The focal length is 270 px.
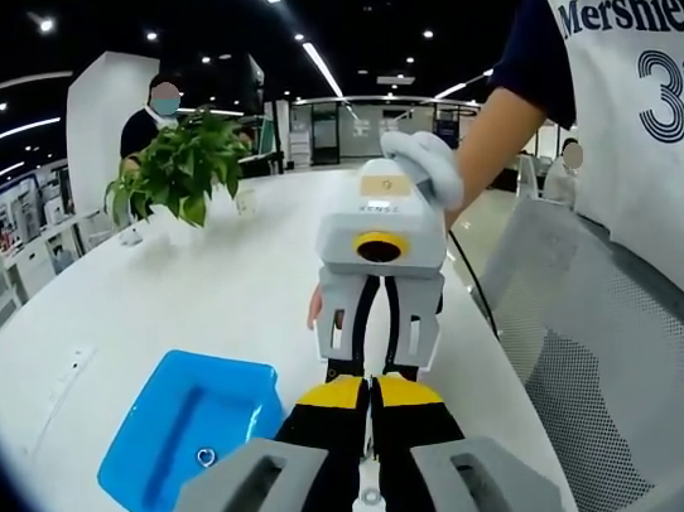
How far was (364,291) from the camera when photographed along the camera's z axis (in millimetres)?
183

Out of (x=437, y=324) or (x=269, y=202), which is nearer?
(x=437, y=324)

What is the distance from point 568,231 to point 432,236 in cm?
23.7

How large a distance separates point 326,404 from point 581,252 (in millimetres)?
312

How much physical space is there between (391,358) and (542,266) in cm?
24.7

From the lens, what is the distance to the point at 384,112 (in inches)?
190.39

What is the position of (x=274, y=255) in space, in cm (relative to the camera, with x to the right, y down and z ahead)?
(-13.6, -0.1, 52.5)

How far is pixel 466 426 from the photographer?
0.577 ft

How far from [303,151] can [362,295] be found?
5.480 m

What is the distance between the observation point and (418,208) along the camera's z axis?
0.134 m

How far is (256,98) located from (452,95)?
4913mm

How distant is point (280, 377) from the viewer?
0.819ft

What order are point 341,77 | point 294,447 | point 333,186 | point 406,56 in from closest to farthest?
point 294,447 < point 333,186 < point 406,56 < point 341,77

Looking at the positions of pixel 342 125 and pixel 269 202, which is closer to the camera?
pixel 269 202

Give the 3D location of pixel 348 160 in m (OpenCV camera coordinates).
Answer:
(0.120, -1.951, 5.215)

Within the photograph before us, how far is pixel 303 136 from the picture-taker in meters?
5.040

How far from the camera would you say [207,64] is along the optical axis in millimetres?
2836

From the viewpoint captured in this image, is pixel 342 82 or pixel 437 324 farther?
pixel 342 82

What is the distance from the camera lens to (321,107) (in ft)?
15.789

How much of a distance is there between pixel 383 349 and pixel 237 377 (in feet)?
0.512

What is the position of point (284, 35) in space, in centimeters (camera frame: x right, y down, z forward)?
(-88.7, -306.8, 271.8)

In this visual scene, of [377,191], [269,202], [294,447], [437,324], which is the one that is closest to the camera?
[294,447]

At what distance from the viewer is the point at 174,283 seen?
1.439 ft
